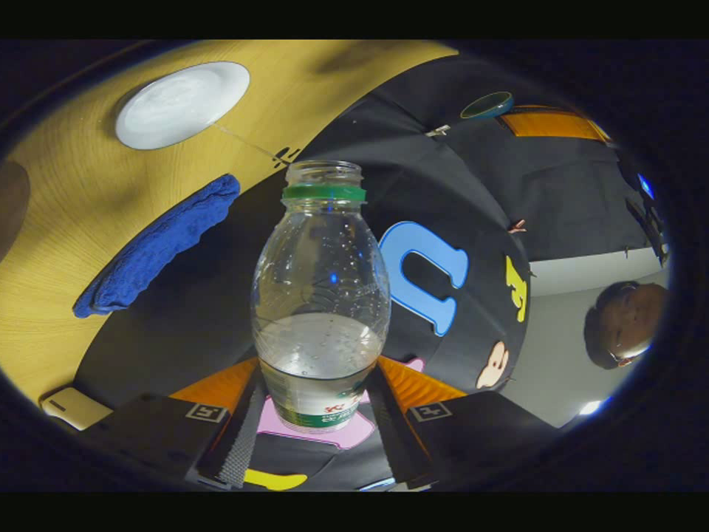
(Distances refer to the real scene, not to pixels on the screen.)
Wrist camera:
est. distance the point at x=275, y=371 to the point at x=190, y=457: 2.6 inches.
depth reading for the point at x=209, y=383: 3.6 inches.
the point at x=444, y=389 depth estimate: 3.8 inches.
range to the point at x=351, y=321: 3.8 inches.
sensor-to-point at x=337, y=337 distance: 3.8 inches.
